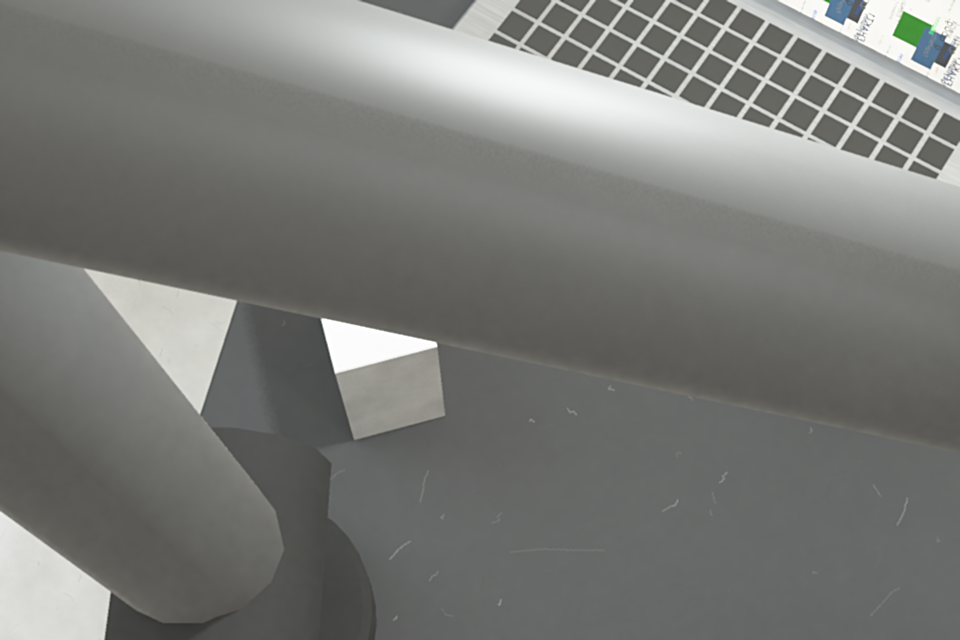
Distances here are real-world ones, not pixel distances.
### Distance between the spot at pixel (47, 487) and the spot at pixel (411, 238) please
7.4 in

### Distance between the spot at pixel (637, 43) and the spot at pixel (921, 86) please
6.5 in

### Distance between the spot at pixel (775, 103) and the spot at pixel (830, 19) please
2.4 in

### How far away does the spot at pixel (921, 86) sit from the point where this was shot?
33.7 in

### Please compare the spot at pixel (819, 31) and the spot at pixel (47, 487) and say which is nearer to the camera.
the spot at pixel (47, 487)

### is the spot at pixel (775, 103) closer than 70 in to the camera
yes

